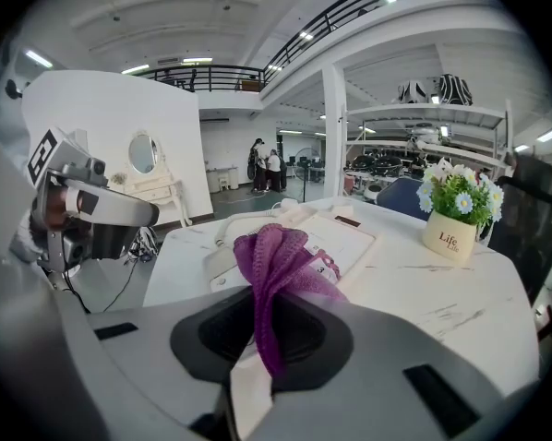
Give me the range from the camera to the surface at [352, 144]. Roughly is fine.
6ft.
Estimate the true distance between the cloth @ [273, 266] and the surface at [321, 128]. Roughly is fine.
21ft.
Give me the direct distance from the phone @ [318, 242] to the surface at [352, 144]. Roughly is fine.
7ft.
